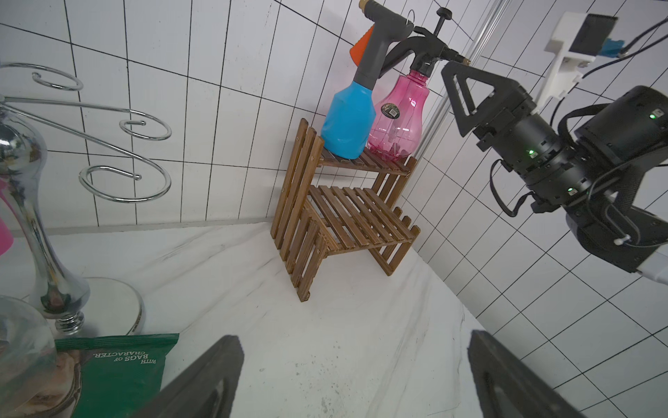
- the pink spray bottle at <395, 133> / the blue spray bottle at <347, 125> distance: 150 mm
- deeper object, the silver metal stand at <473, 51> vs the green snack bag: The silver metal stand
